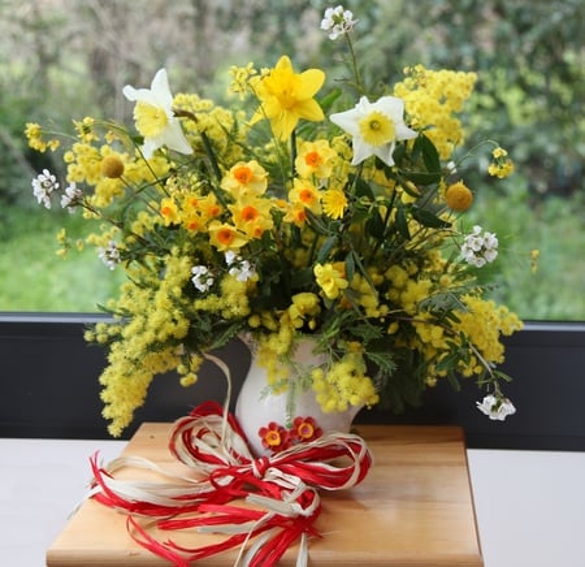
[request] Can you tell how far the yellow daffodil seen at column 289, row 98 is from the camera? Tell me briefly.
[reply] Roughly 1.6 metres.
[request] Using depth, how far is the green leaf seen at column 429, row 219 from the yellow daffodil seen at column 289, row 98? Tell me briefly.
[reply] Somewhere around 0.2 metres.
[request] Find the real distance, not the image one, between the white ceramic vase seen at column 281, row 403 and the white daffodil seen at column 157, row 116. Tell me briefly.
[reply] Estimated: 0.3 metres.
